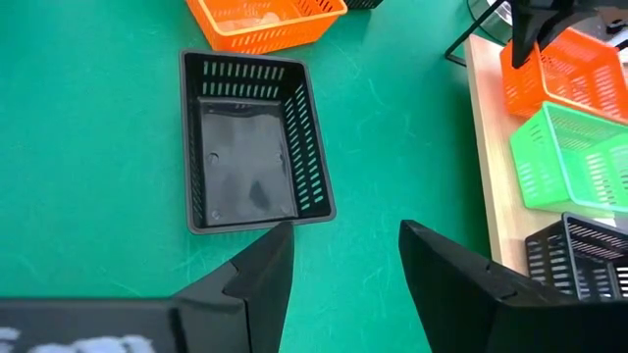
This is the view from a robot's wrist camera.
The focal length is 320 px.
In a straight line, how far is the orange basket at x=280, y=30 from the fingertips? Use a full sentence.
The distance from the fingertips to the orange basket at x=280, y=30 is 27.1 cm.

Must the jaws be moved left so they line up with the green basket at x=567, y=143? Return a boolean.
false

Along the gripper's forward direction, how far do the fingertips have left to the black basket at x=592, y=258? Use a full sentence.
Moving straight along its axis, the tool tip reaches the level of the black basket at x=592, y=258 after 20.1 cm.

Find the distance between the green basket at x=567, y=143 and the camera. Use a full sentence.
The distance from the camera to the green basket at x=567, y=143 is 38.0 cm.

Up or down, in the image from the gripper's camera, to point the fingers at the black basket at x=592, y=258? Use a full sentence.
To aim directly at the black basket at x=592, y=258, the end effector must shift, in its own camera frame, down.

Do we move right or left to line up with the black basket at x=592, y=258? Use a full sentence.
For alignment with the black basket at x=592, y=258, the direction of travel is right.

